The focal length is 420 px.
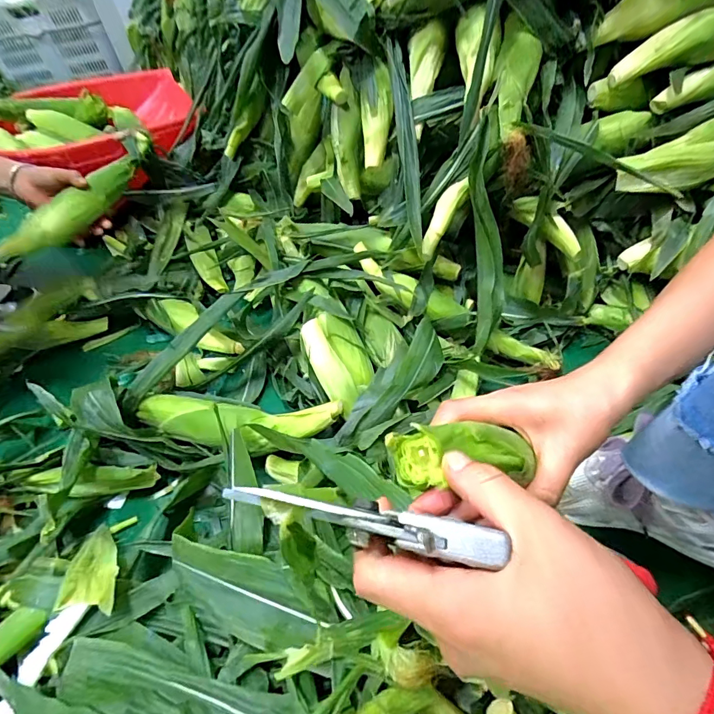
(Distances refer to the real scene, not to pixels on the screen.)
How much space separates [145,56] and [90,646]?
4.412 ft

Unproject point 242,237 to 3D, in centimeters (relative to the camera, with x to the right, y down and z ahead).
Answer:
(-15.8, -16.6, 58.6)

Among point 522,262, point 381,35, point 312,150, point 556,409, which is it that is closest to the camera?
point 556,409

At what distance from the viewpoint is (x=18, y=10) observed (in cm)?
142.1

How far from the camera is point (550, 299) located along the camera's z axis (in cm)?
63.8

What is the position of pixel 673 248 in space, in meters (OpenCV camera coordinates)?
(0.406, -0.140, 0.531)

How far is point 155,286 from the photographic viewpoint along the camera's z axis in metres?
0.742

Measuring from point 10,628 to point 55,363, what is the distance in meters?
0.439

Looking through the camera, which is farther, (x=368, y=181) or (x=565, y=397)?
(x=368, y=181)

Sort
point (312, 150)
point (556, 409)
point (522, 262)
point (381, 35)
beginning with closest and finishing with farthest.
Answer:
point (556, 409)
point (381, 35)
point (522, 262)
point (312, 150)

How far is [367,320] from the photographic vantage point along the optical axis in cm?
58.9

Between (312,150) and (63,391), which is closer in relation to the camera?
(63,391)

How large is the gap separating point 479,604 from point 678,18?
2.322ft

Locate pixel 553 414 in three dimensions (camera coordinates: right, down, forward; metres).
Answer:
(0.129, 0.037, 0.276)

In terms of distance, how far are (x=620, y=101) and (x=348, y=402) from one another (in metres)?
0.535

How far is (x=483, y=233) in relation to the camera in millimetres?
530

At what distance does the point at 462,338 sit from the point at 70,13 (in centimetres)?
179.2

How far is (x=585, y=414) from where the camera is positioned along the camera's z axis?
274 millimetres

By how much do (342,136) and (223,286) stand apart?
330mm

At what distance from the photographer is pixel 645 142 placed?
52.7 centimetres

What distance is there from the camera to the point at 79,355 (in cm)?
73.7

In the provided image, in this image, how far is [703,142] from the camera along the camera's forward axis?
50.4cm
